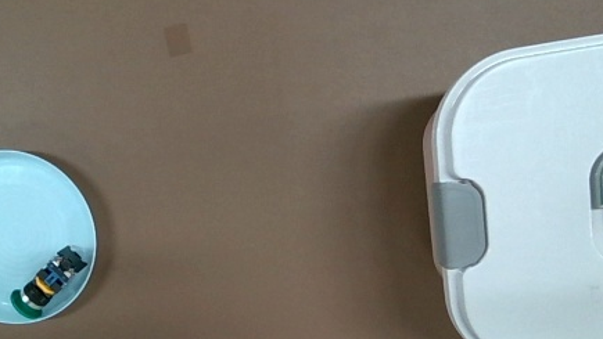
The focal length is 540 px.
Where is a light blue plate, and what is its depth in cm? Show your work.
Location: (4, 209)
Opposite edges: (10, 151), (10, 323)
Apparent size = 323 - 151 = 172 px
Actual size ≈ 18.3 cm
Depth = focal length × actual size / apparent size = 540 × 18.3 / 172 = 57.5 cm
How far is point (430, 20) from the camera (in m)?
0.514
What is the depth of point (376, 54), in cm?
52.2
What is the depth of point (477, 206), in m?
0.383
